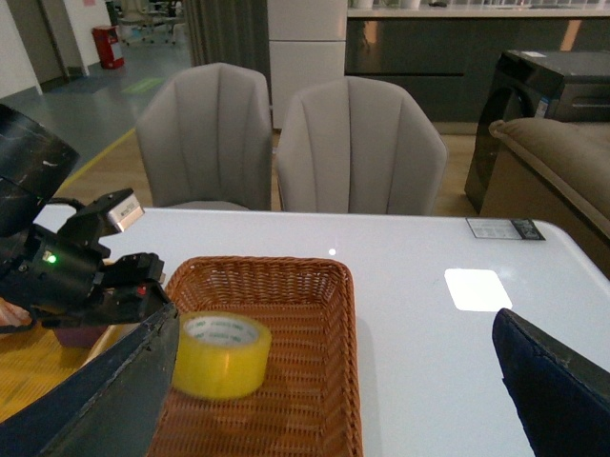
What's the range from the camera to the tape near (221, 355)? 337 mm
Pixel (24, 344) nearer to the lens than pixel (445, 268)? Yes
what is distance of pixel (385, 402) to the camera 445 mm
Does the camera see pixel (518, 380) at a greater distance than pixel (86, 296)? No
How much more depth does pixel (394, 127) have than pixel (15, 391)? 630 mm
